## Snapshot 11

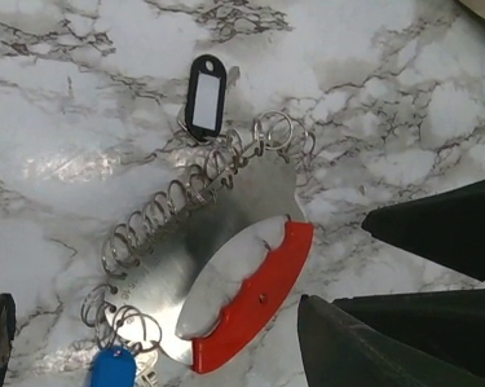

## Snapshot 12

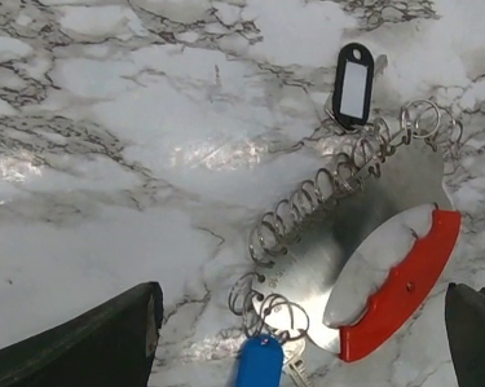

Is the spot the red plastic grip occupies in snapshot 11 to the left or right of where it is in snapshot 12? Left.
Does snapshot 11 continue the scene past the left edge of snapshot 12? No.
